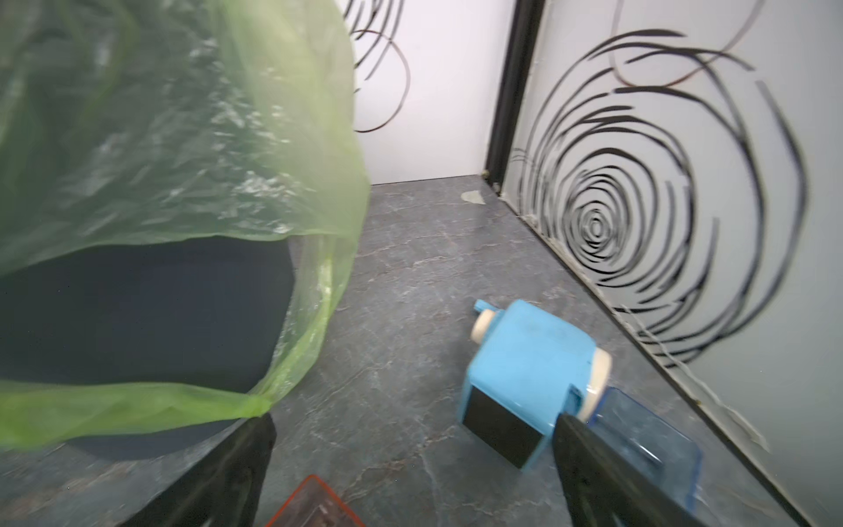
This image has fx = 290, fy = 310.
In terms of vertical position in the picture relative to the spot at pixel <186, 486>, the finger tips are further up.
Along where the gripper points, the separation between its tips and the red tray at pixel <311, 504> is 3cm.
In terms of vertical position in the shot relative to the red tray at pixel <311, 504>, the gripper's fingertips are further up.
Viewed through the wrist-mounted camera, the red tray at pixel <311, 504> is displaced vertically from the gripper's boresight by 10cm down.
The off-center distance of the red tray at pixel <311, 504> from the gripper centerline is 6cm left.
